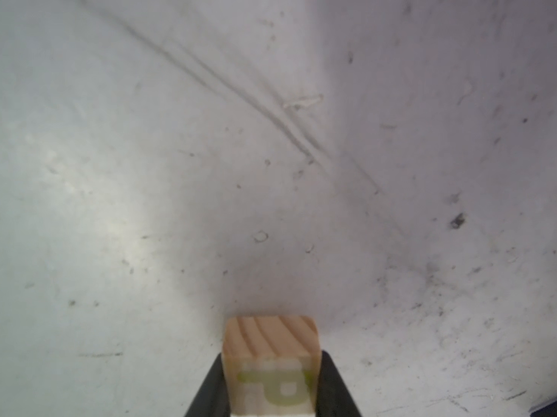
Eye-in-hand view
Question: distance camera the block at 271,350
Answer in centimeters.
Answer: Somewhere near 7.7 centimeters.

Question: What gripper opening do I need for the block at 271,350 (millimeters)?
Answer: It measures about 29 millimeters.

